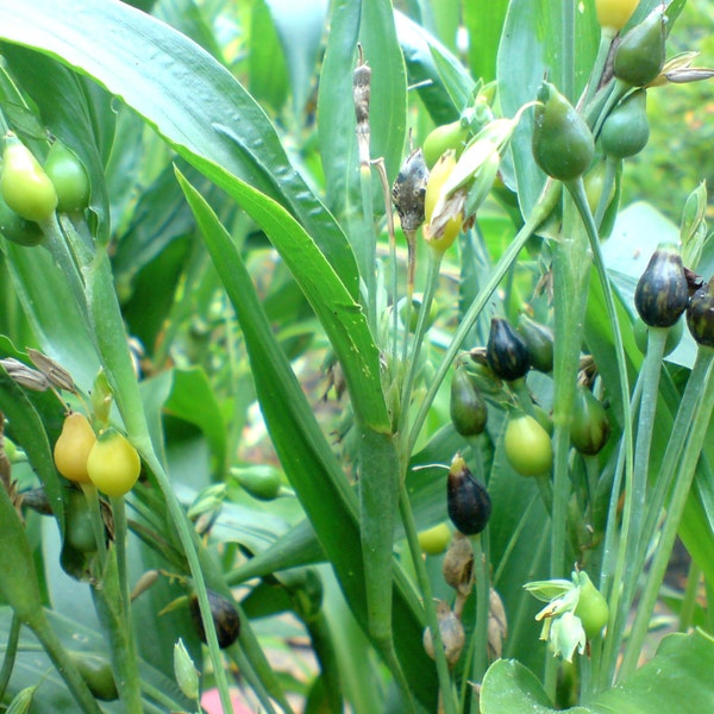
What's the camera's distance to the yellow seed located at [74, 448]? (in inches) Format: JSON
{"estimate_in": 6.8}

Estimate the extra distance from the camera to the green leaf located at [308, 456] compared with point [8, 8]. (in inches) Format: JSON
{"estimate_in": 1.6}

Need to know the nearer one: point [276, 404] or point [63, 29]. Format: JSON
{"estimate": "point [63, 29]"}

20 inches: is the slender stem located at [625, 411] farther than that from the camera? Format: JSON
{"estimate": false}

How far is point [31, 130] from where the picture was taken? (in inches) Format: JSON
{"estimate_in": 7.0}

